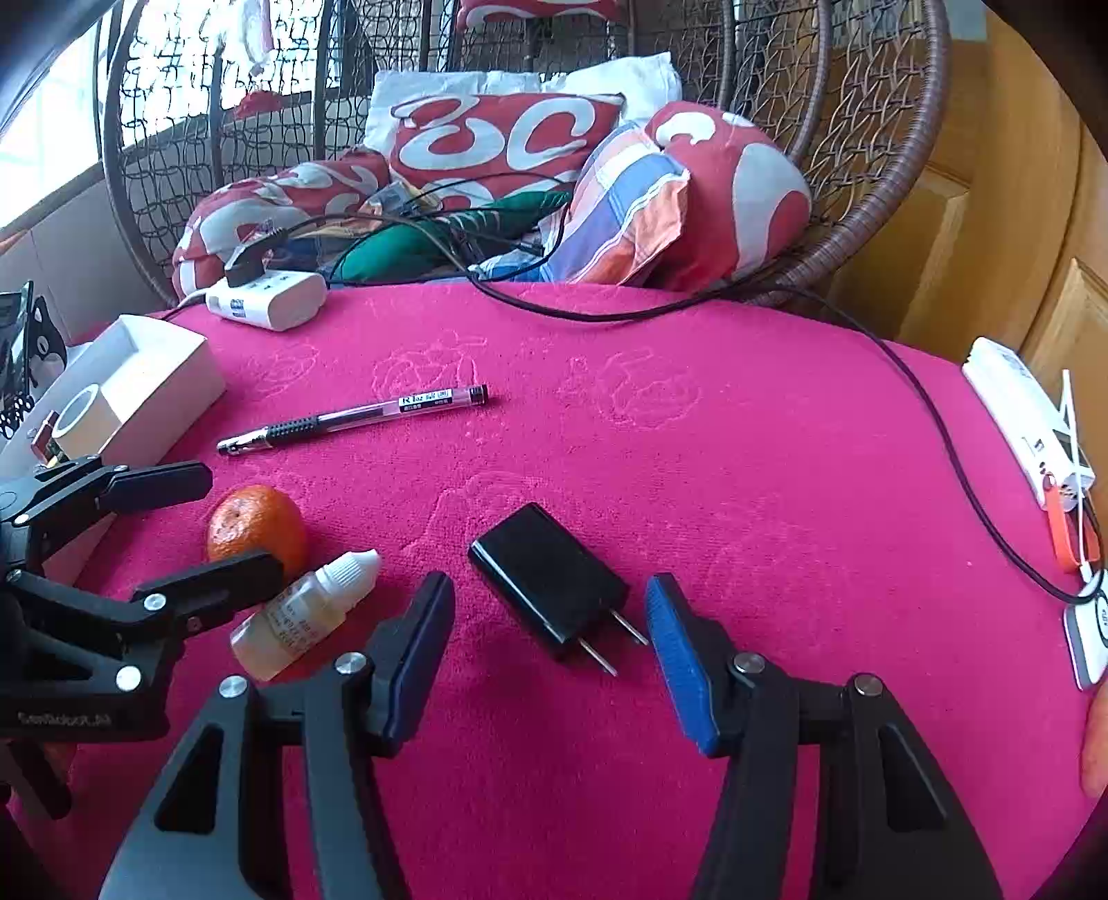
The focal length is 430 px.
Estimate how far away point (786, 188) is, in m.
0.214
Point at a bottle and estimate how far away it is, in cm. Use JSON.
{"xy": [305, 613], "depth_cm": 11.3}
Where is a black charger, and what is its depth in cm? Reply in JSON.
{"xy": [551, 579], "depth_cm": 11.8}
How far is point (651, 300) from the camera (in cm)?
25.2
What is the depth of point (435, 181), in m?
0.526
